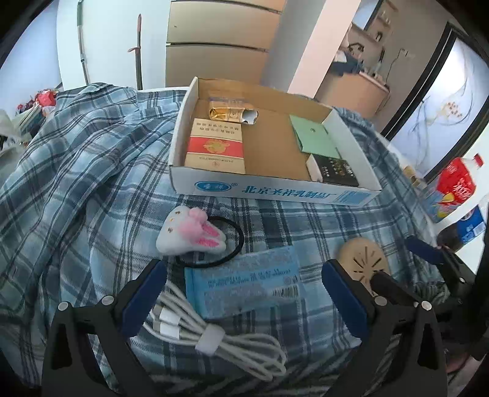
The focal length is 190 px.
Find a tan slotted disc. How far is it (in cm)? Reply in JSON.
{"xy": [364, 260], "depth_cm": 16.4}
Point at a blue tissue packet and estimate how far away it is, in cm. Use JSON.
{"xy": [241, 282], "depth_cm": 11.6}
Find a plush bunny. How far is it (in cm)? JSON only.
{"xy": [191, 235], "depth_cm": 12.6}
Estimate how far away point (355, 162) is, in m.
0.237
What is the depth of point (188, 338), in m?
0.097
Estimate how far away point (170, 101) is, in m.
0.247
